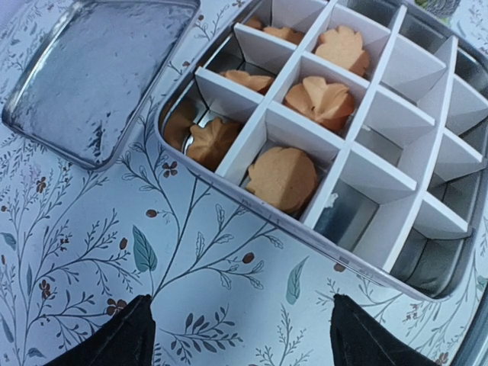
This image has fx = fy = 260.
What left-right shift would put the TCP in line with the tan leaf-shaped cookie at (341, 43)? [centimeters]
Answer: Right: 6.3 centimeters.
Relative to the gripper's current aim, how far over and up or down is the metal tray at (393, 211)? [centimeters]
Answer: Right: 8.3 centimeters and up: 1.7 centimeters.
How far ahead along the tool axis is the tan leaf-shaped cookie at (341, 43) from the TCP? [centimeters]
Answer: 10.6 centimeters.
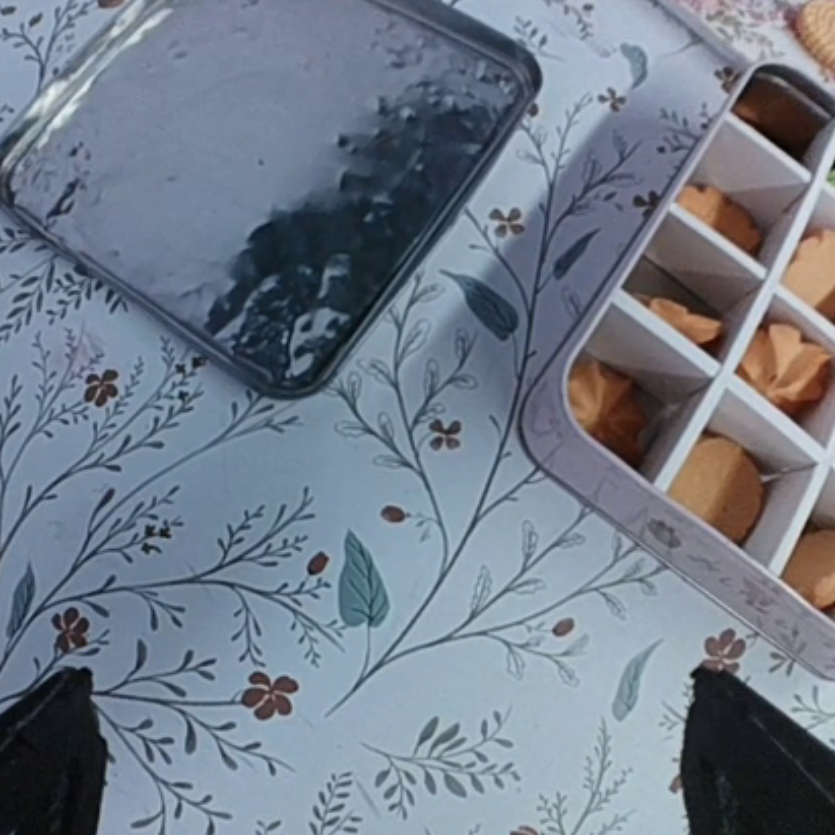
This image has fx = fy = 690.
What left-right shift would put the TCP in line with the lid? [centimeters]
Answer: Left: 5.0 centimeters.
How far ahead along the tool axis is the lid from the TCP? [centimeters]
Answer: 22.1 centimeters.
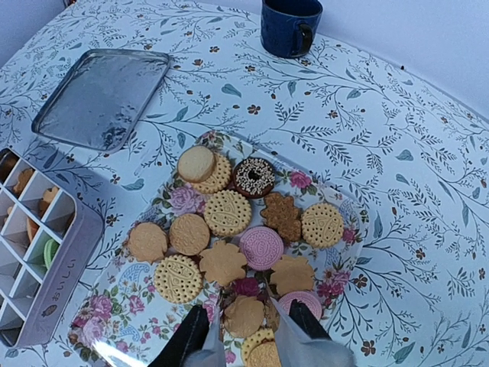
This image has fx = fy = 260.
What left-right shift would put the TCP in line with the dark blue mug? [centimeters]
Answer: Right: 5.9 centimeters.
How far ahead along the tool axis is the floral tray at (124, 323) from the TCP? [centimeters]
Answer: 7.3 centimeters.
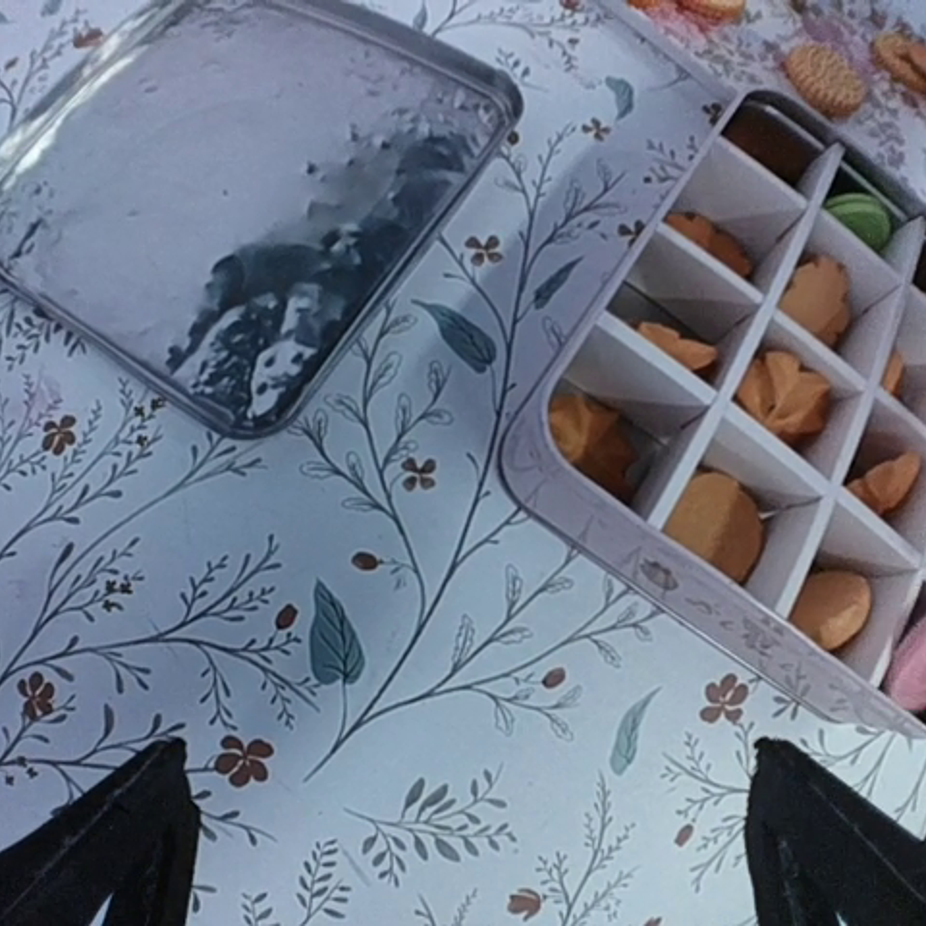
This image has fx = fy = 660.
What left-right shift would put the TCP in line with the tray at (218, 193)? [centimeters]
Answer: Left: 9.6 centimeters.
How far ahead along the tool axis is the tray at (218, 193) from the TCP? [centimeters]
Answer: 18.1 centimeters.
